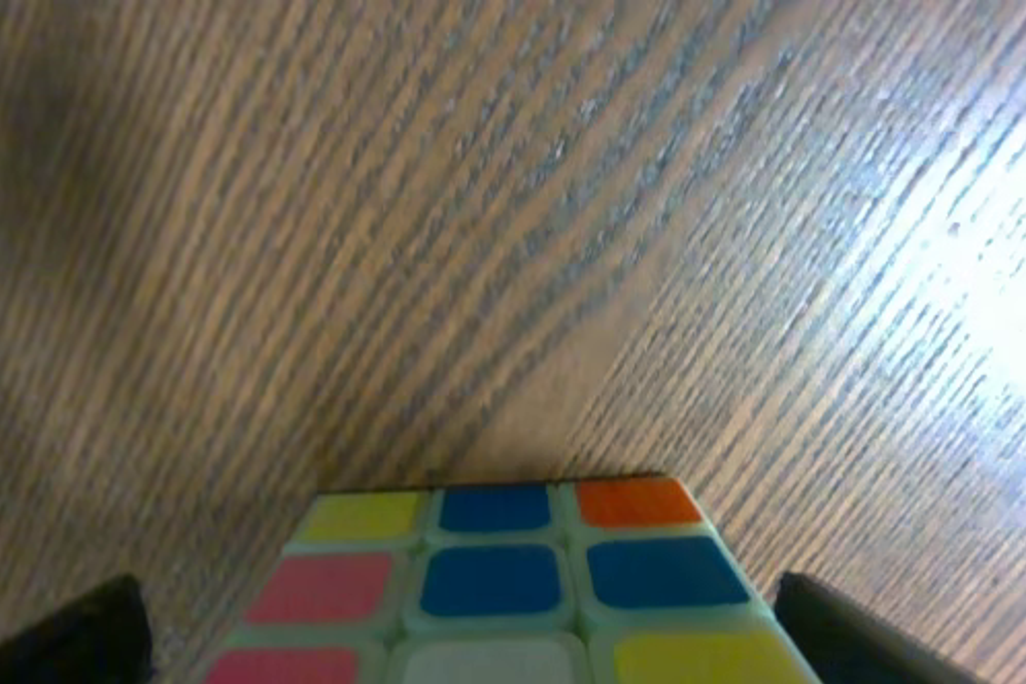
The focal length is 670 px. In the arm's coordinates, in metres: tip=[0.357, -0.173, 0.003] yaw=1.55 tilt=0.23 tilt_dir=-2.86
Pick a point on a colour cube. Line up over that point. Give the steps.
Colour cube: at (528, 610)
Spot straight below the gripper: (447, 572)
Gap right in the image ≈ 0.011 m
Gap up in the image ≈ 0.014 m, ignoring height (the point only appears below the landing spot because of the viewpoint)
Image right, in the arm's axes = (cos(yaw), sin(yaw)) = (cos(1.55), sin(1.55)) = (0.021, 1.000)
Image up, in the arm's axes = (-sin(yaw), cos(yaw)) = (-1.000, 0.021)
Move = gap right × image right + gap up × image up = 0.011 × (0.021, 1.000) + 0.014 × (-1.000, 0.021) = (-0.014, 0.011) m
New position = tip + move = (0.357, -0.173) + (-0.014, 0.011) = (0.343, -0.162) m
Length of the move = √((-0.014)² + 0.011²) = 0.018 m
Lined up to begin with (within 0.02 m)? 0.018 < 0.02, so yes
